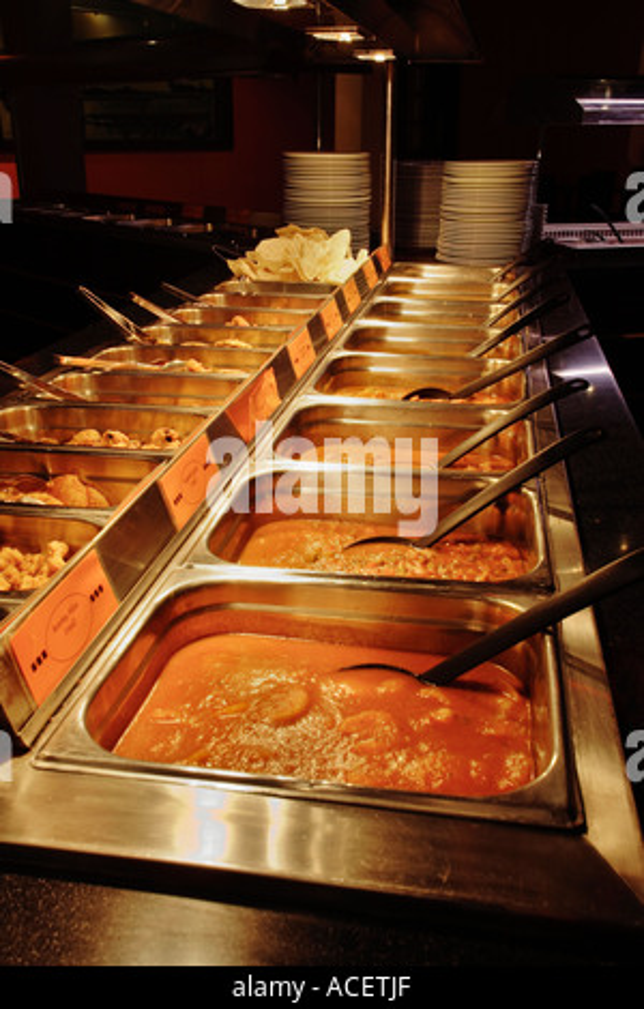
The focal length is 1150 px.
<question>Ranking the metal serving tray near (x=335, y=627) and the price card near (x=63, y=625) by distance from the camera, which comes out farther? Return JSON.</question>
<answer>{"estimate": "metal serving tray"}</answer>
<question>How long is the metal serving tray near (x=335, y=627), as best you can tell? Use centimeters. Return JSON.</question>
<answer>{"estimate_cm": 34.1}</answer>
